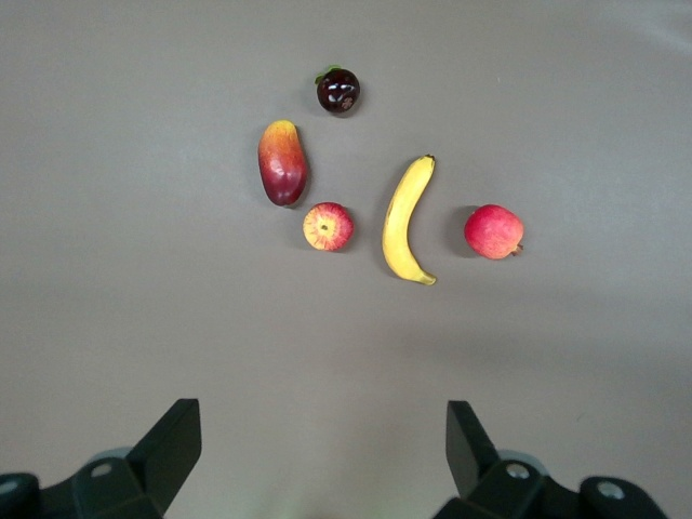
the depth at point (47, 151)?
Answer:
65.3 cm from the camera.
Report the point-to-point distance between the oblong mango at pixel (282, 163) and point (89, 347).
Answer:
Looks like 45.1 cm.
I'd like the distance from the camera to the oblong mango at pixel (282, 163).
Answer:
I'd estimate 58.8 cm.
